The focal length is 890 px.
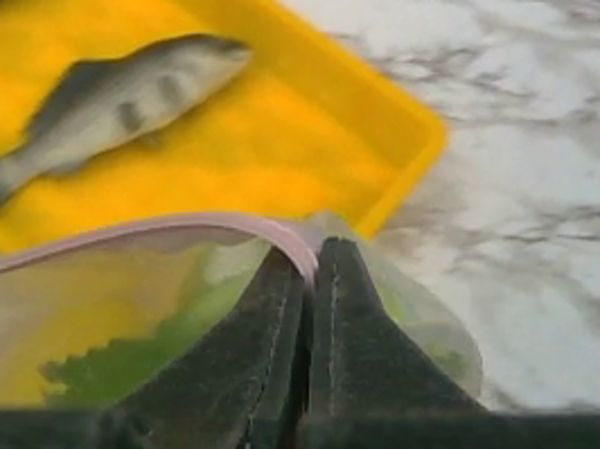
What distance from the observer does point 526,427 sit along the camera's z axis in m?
0.034

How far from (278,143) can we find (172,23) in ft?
0.404

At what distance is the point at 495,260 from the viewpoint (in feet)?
1.988

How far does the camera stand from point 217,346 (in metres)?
0.100

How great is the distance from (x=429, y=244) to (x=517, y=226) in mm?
68

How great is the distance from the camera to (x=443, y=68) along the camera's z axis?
0.672 m

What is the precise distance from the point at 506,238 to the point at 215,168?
0.678 ft

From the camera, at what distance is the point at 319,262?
0.131 m

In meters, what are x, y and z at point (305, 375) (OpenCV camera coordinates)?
(0.001, 0.016, 0.097)

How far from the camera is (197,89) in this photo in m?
0.586

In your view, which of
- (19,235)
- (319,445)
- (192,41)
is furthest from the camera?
(192,41)

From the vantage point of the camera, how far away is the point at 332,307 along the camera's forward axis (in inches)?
4.35

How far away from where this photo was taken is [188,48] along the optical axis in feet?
1.936

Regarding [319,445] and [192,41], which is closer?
[319,445]

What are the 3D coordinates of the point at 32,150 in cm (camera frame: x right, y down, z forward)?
(-16.8, -4.8, 56.7)

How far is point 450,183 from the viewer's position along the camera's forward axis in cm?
62.8

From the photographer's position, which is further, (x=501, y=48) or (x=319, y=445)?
(x=501, y=48)

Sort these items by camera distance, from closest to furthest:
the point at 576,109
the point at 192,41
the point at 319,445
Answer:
1. the point at 319,445
2. the point at 192,41
3. the point at 576,109

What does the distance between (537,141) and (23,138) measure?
365 mm

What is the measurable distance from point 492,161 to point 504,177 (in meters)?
0.015

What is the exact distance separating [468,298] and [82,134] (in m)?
0.272

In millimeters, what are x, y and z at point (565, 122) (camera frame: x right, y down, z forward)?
(204, -78, 668)
